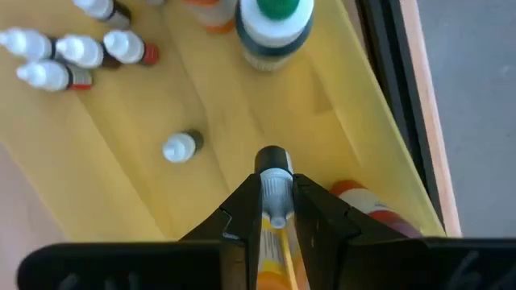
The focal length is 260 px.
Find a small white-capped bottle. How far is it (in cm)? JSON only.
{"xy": [79, 48], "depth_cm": 15.4}
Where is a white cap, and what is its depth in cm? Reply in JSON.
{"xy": [180, 145], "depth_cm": 16.2}
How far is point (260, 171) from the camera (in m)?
0.118
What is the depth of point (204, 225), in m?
0.066
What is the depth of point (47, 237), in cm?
21.7
